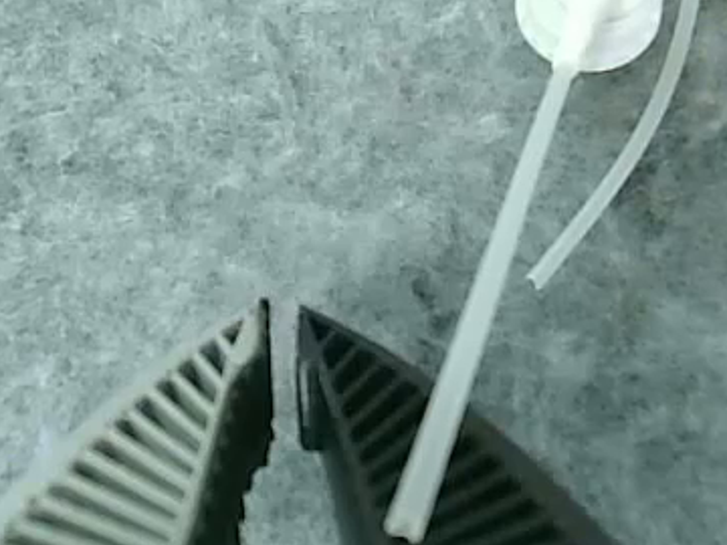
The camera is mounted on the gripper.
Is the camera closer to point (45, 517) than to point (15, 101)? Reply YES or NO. YES
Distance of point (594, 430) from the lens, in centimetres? About 14.2 cm
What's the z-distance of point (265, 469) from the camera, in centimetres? About 14.2 cm
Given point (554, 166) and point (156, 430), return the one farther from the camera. Point (554, 166)
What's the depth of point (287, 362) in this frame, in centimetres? About 14.6 cm
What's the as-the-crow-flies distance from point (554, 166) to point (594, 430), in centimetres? About 4.3 cm
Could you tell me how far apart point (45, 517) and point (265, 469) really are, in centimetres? About 5.0 cm
